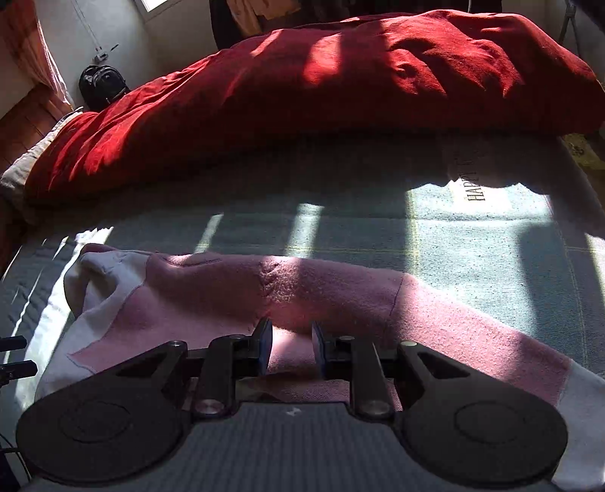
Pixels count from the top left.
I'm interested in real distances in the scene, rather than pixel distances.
### Length of the straight line joining the point at 367,366 and the point at 131,312? Use a full sentence.
From the point at 367,366 to the point at 131,312 it is 301 mm.

### I want to know how far the point at 441,72 is from the camera. Use a full sentence.
The camera sees the point at 441,72 at a depth of 296 mm.

### the point at 414,368 further than 50 mm from cam
Write 1 for yes and 0 for no.
1

